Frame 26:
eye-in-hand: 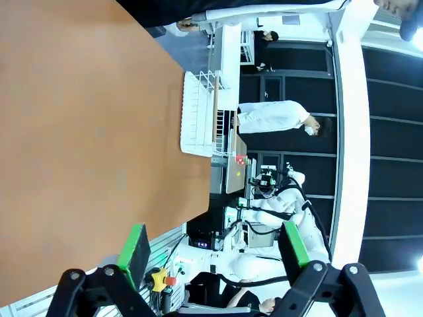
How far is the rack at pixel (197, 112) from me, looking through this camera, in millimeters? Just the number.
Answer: 997
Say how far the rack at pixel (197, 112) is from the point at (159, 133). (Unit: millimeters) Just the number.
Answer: 328
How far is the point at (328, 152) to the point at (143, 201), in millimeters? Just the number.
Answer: 4700
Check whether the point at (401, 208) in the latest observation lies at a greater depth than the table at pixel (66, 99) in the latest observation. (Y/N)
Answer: Y.
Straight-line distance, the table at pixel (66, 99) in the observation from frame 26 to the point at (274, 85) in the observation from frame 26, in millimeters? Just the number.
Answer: 5289
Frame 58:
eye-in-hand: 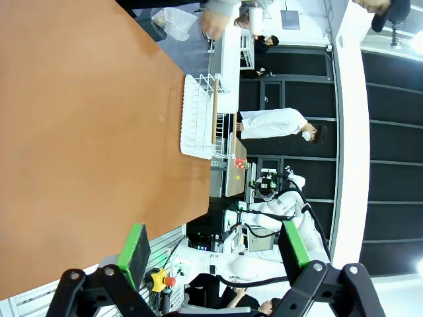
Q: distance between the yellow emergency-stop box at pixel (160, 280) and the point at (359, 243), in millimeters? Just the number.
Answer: 4618
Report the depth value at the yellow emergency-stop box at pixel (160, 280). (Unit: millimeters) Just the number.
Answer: 823
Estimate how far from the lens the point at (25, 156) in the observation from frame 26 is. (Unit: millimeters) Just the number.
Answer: 282
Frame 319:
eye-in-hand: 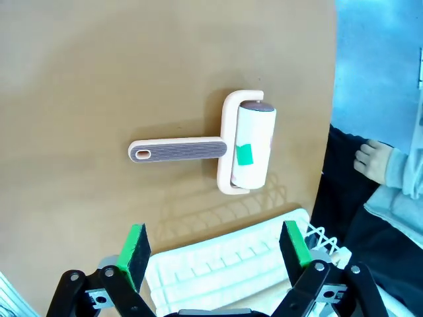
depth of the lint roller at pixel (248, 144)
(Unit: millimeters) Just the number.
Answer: 270
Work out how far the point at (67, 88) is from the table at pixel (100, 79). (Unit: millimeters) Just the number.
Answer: 36
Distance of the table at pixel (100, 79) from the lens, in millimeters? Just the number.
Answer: 215
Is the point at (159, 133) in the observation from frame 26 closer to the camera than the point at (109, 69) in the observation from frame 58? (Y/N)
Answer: N.
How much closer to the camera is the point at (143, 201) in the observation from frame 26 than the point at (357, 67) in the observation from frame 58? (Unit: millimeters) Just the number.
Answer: 3470
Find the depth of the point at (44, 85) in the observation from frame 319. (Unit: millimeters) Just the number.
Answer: 193
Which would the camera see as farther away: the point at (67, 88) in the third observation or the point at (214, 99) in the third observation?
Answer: point at (214, 99) in the third observation
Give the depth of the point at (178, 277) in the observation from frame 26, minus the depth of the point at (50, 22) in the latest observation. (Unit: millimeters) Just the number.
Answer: 870
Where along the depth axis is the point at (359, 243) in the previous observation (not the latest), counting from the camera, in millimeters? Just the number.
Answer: 3967
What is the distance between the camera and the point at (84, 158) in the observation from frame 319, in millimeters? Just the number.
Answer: 242
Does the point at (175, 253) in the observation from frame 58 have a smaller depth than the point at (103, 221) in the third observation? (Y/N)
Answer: N.
